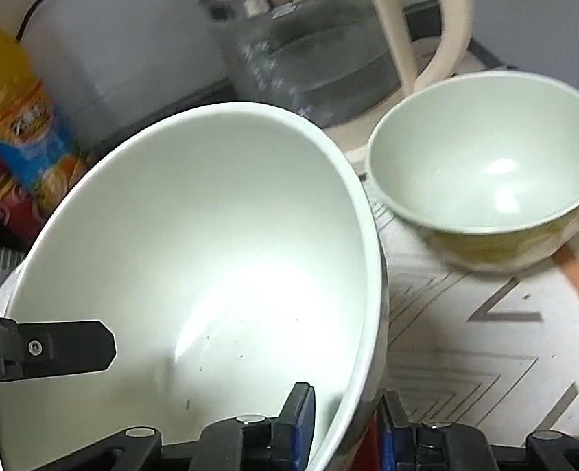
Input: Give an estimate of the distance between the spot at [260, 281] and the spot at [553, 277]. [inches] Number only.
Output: 7.8
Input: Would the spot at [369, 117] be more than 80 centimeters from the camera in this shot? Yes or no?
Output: no
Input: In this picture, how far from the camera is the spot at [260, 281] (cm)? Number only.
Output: 18.6
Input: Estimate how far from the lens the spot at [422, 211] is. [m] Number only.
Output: 0.349
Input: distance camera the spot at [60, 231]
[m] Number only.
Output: 0.173
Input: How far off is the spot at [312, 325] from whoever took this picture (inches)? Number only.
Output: 6.7
